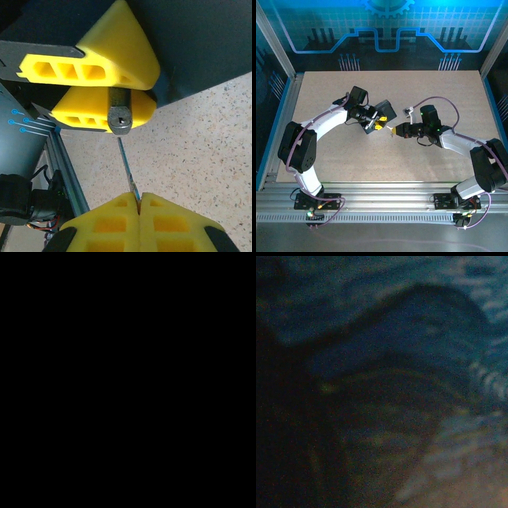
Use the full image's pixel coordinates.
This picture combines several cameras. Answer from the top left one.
- Would the point at [198, 103] be more than 6 inches from the camera in this shot? True or false?
- True.
- how far away is the point at [236, 168] from the padlock at [119, 113]
- As the crow flies, the padlock at [119, 113] to the point at [236, 168] is 5.6 inches.
- How far is the padlock at [119, 113] from where the picture was taken?
- The depth at the padlock at [119, 113] is 4.0 inches.
- Estimate depth: the point at [59, 85].
- The distance between the camera and the point at [59, 85] comes out to 5.3 inches.
- Which is closer to the camera if you compare the point at [228, 174] and the point at [4, 58]?
- When the point at [228, 174] and the point at [4, 58] are compared by distance to the camera, the closer is the point at [4, 58].
- What's the depth of the point at [236, 168] in this frame?
- From the viewpoint of this photo, the point at [236, 168] is 7.3 inches away.
- Work out how far the point at [130, 68] is from the camera's viewpoint.
- From the viewpoint of this photo, the point at [130, 68] is 3.6 inches away.
